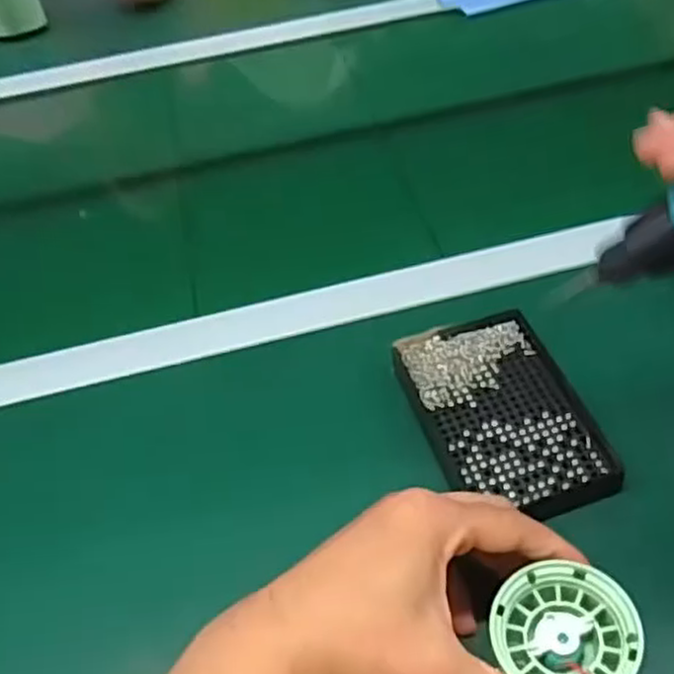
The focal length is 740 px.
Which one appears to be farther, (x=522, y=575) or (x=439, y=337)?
(x=439, y=337)

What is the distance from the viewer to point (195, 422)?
558 mm

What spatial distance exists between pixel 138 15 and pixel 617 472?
2.860ft

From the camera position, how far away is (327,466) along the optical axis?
1.940 ft

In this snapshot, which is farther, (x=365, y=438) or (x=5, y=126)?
(x=5, y=126)

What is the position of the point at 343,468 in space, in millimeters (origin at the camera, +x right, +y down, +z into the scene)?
(6, 107, 594)

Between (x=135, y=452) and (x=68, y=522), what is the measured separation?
0.217 feet

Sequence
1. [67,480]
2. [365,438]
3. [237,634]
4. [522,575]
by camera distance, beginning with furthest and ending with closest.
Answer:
[365,438] → [67,480] → [522,575] → [237,634]

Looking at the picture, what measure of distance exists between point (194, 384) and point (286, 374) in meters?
0.07

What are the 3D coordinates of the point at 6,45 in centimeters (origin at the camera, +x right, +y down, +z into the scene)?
(-39.5, -34.7, 94.7)

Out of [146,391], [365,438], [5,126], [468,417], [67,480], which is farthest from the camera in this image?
[5,126]

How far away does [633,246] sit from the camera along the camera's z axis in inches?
12.61

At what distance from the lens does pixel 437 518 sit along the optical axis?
30.5cm

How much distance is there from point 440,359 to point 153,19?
740mm

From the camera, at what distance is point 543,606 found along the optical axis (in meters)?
0.32

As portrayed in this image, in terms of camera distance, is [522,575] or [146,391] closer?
[522,575]

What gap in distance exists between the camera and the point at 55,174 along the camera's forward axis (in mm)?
1254

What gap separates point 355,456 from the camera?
23.58 inches

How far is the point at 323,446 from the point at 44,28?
2.221 feet

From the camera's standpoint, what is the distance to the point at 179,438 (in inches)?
21.59

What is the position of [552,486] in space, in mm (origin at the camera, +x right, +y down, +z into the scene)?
(120, 83, 397)

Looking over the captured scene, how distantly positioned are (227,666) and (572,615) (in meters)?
0.15

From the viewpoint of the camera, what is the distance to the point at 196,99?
53.92 inches
